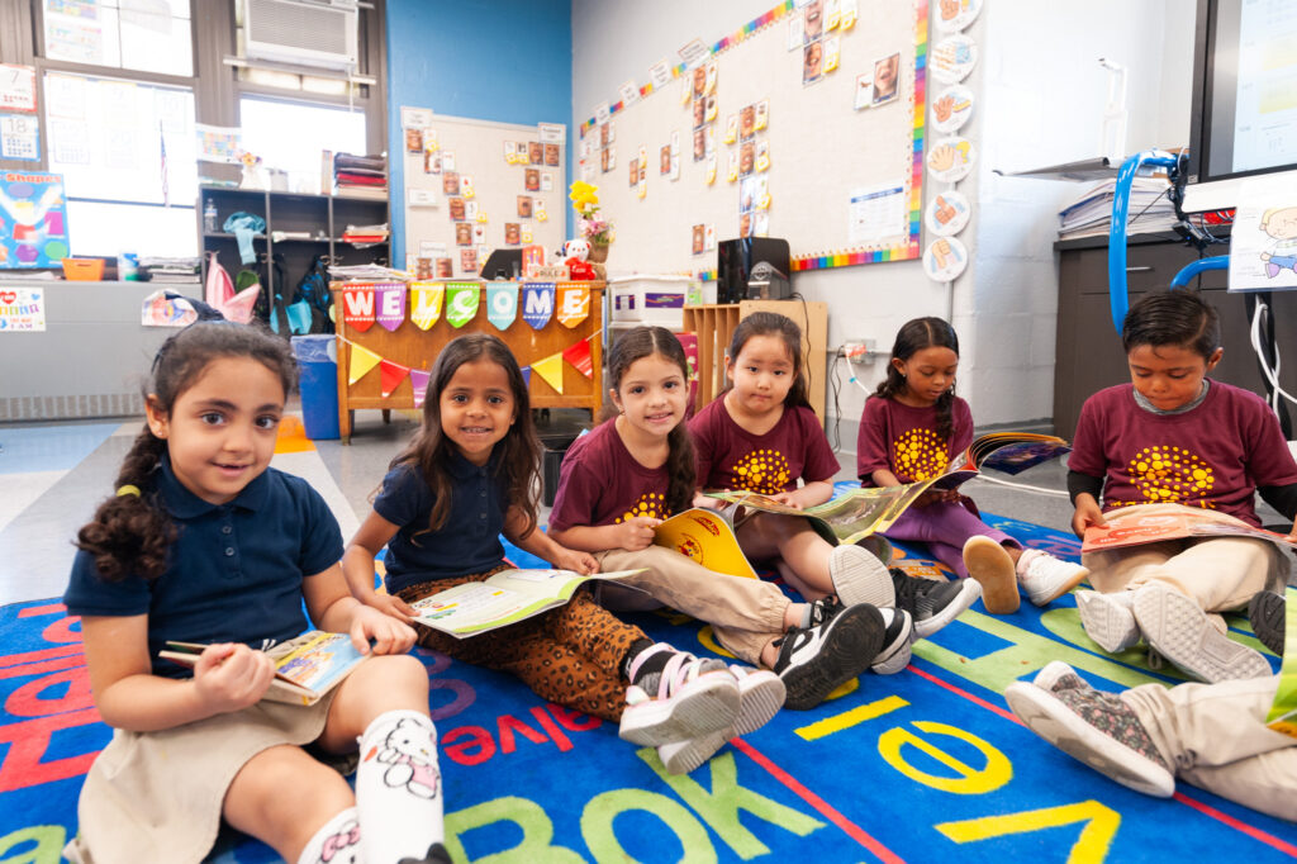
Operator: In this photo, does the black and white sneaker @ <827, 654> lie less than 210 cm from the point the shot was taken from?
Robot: yes
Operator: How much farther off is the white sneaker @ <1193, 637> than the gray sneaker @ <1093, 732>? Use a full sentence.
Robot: In this image, the white sneaker @ <1193, 637> is behind the gray sneaker @ <1093, 732> by roughly 20.3 cm.
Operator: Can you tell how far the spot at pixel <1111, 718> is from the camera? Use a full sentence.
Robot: The spot at pixel <1111, 718> is at a depth of 101.4 cm.
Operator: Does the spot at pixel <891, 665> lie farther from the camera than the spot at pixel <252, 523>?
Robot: yes
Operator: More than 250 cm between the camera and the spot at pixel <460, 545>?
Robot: no
